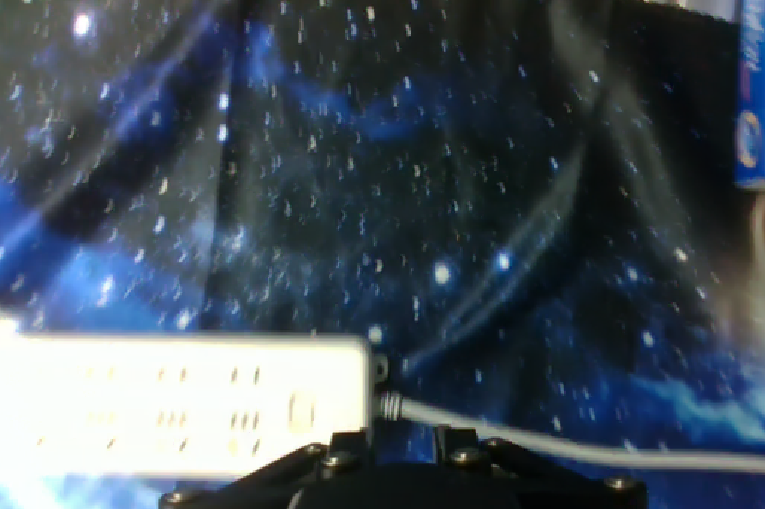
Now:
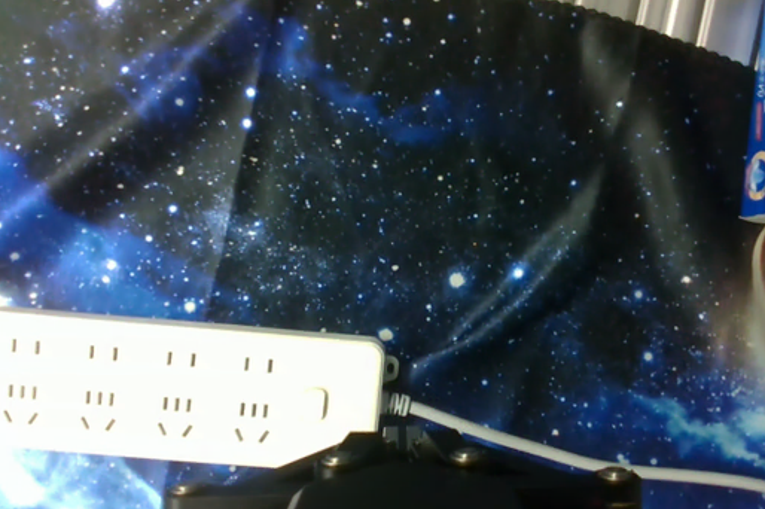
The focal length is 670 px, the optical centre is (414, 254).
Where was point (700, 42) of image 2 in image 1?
[679, 1]
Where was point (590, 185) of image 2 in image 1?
[571, 166]
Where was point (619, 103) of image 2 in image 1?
[596, 77]
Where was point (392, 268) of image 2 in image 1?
[376, 269]
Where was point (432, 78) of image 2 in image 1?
[400, 70]
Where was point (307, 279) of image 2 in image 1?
[293, 285]
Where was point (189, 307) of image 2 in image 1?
[183, 320]
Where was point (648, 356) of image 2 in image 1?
[648, 339]
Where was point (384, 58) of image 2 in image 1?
[351, 55]
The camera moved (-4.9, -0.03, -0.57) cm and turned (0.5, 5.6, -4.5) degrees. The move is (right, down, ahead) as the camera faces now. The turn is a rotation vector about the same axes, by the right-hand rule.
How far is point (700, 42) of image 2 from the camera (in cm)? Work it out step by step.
In image 1: (679, 1)
Lens distortion: small
With the camera's turn undone = (679, 1) rotated by (-0.5, -5.6, 4.5) degrees = (623, 34)
Shift in x = 623 - 700 = -77 px
Pixels from centre = 623 - 414 = 209 px
Depth = (focal length * move right - pixels from centre * move ahead) / shift = (670 * (-4.9) - 209 * (-0.57)) / (-77) = (-3283 - (-119.13)) / (-77) = -3163.87 / (-77) = 41.1 cm
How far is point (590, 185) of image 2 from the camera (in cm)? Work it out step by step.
In image 1: (571, 166)
Lens distortion: small
With the camera's turn undone = (571, 166) rotated by (-0.5, -5.6, 4.5) degrees = (509, 183)
Shift in x = 509 - 590 = -81 px
Pixels from centre = 509 - 414 = 95 px
Depth = (focal length * move right - pixels from centre * move ahead) / shift = (670 * (-4.9) - 95 * (-0.57)) / (-81) = (-3283 - (-54.15)) / (-81) = -3228.85 / (-81) = 39.9 cm
